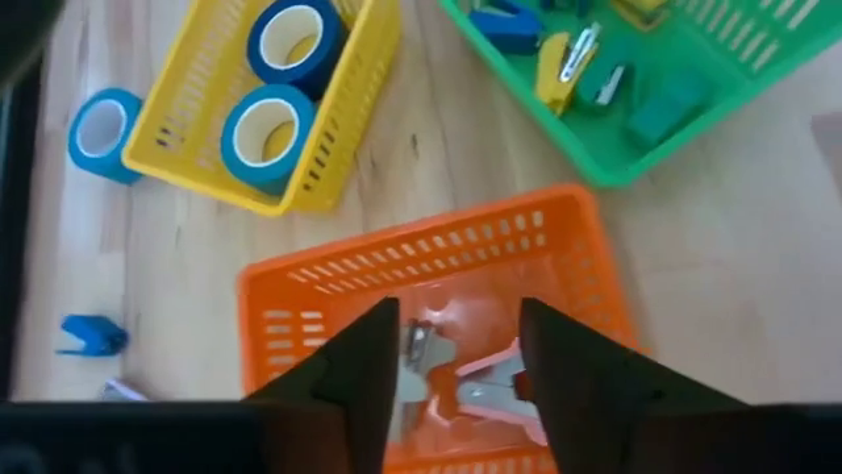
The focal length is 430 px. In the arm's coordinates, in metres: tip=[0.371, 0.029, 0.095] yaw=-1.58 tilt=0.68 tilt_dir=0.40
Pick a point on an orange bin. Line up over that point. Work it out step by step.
Orange bin: at (395, 271)
Spot straight below the gripper: (513, 334)
Gap right in the picture ≈ -0.052 m
Gap up in the picture ≈ 0.031 m
Picture right, in the arm's axes = (cos(yaw), sin(yaw)) = (cos(-1.58), sin(-1.58)) = (-0.009, -1.000)
Picture up, in the arm's axes = (-sin(yaw), cos(yaw)) = (1.000, -0.009)
Move = gap right × picture right + gap up × picture up = -0.052 × (-0.009, -1.000) + 0.031 × (1.000, -0.009) = (0.031, 0.052) m
New position = tip + move = (0.371, 0.029) + (0.031, 0.052) = (0.402, 0.081) m
Distance to move = √(0.031² + 0.052²) = 0.061 m
Lined up to begin with (within 0.02 m)? 0.061 ≥ 0.02, so no
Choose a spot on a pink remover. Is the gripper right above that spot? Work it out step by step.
Pink remover: at (488, 385)
Spot straight below the gripper: (513, 334)
Gap right in the picture ≈ -0.010 m
Gap up in the picture ≈ -0.022 m
Picture right, in the arm's axes = (cos(yaw), sin(yaw)) = (cos(-1.58), sin(-1.58)) = (-0.009, -1.000)
Picture up, in the arm's axes = (-sin(yaw), cos(yaw)) = (1.000, -0.009)
Move = gap right × picture right + gap up × picture up = -0.010 × (-0.009, -1.000) + (-0.022) × (1.000, -0.009) = (-0.022, 0.010) m
New position = tip + move = (0.371, 0.029) + (-0.022, 0.010) = (0.349, 0.039) m
Distance to move = √((-0.022)² + 0.010²) = 0.024 m
Lined up (within 0.02 m)? 0.024 ≥ 0.02, so no
